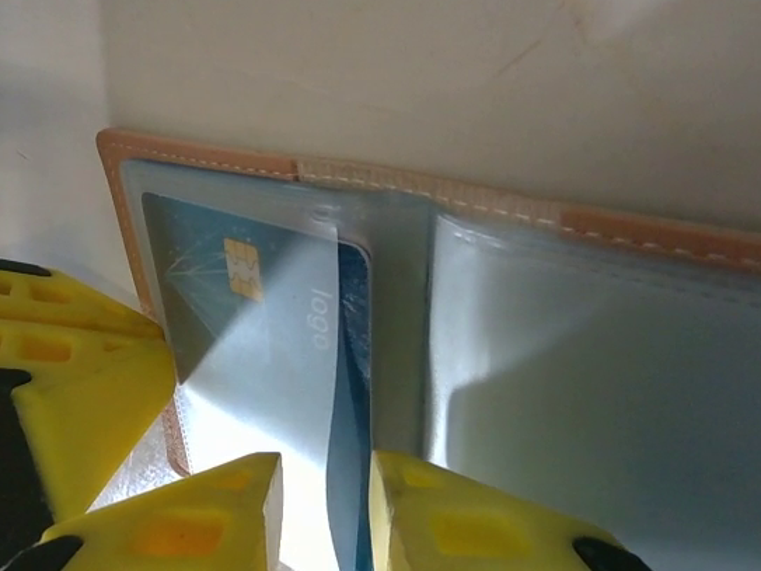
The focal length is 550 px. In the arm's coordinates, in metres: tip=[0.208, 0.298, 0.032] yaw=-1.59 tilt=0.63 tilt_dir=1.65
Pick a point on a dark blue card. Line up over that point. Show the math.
Dark blue card: pixel (351, 408)
Where the gripper would land: (355, 448)
Offset right in the picture ≈ -0.001 m
Offset up in the picture ≈ 0.009 m
Picture right, in the arm's axes = (cos(yaw), sin(yaw)) = (cos(-1.59), sin(-1.59)) = (-0.019, -1.000)
Picture up, in the arm's axes = (-sin(yaw), cos(yaw)) = (1.000, -0.019)
Move = offset right · picture right + offset up · picture up = -0.001 · (-0.019, -1.000) + 0.009 · (1.000, -0.019) = (0.009, 0.001) m
Target = tip + move = (0.208, 0.298) + (0.009, 0.001) = (0.217, 0.299) m
Length of the move = √(0.009² + 0.001²) = 0.009 m
Lined up to begin with (within 0.02 m)? 0.009 < 0.02, so yes
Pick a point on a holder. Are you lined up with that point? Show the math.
Holder: pixel (210, 163)
Where the gripper would land: (355, 448)
Offset right in the picture ≈ -0.041 m
Offset up in the picture ≈ 0.043 m
Picture right, in the arm's axes = (cos(yaw), sin(yaw)) = (cos(-1.59), sin(-1.59)) = (-0.019, -1.000)
Picture up, in the arm's axes = (-sin(yaw), cos(yaw)) = (1.000, -0.019)
Move = offset right · picture right + offset up · picture up = -0.041 · (-0.019, -1.000) + 0.043 · (1.000, -0.019) = (0.044, 0.040) m
Target = tip + move = (0.208, 0.298) + (0.044, 0.040) = (0.252, 0.338) m
Length of the move = √(0.044² + 0.040²) = 0.059 m
Lined up (within 0.02 m)? 0.059 ≥ 0.02, so no
